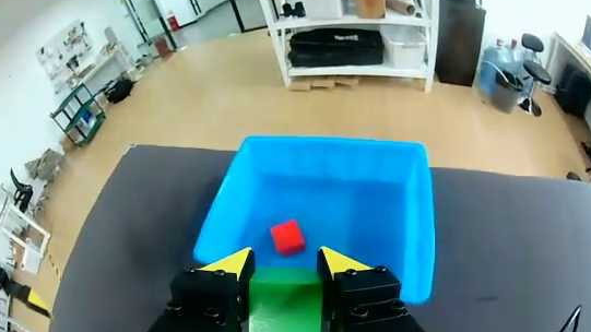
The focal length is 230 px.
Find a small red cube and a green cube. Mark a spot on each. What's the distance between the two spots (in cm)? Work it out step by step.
Small red cube: at (287, 236), depth ≈ 24.5 cm
Green cube: at (285, 295), depth ≈ 9.4 cm
Difference across the image ≈ 1.6 cm
Depth difference = 24.5 - 9.4 = 15.1 cm
Distance = sqrt(difference across the image^2 + depth difference^2) = sqrt(1.6^2 + 15.1^2) = 15.2 cm
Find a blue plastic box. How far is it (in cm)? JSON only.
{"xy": [357, 194], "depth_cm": 29.1}
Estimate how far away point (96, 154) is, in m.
1.968
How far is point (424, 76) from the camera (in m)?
1.384
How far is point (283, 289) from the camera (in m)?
0.095
